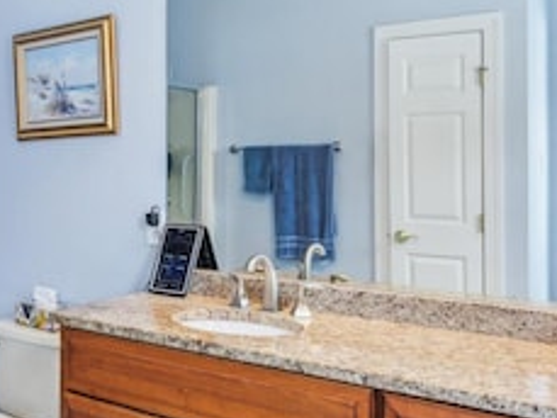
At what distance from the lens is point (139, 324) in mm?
1785

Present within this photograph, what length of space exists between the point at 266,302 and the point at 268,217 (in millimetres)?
259

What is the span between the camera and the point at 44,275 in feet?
8.51

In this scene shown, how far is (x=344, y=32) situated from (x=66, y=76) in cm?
99

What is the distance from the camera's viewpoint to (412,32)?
6.59 feet

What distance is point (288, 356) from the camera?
1.57m

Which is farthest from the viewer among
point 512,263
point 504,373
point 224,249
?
point 224,249

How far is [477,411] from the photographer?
1410 mm

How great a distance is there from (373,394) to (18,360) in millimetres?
1403

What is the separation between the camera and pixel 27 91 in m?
2.57

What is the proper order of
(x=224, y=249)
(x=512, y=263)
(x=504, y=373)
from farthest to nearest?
(x=224, y=249), (x=512, y=263), (x=504, y=373)

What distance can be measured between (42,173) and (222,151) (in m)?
0.75

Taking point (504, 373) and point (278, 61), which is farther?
point (278, 61)

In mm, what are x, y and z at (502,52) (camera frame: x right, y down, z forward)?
(506, -379, 1894)

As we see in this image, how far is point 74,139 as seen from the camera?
2.50 metres

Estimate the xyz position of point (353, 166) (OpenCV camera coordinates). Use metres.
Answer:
(0.19, -0.12, 2.11)

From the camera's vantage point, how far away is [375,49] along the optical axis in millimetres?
2062

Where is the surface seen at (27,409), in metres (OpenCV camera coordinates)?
(-0.85, 0.69, 2.40)

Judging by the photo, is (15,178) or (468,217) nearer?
(468,217)

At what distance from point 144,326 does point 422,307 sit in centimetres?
69

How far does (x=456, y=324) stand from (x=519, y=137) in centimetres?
47

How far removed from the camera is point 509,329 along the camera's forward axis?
73.7 inches
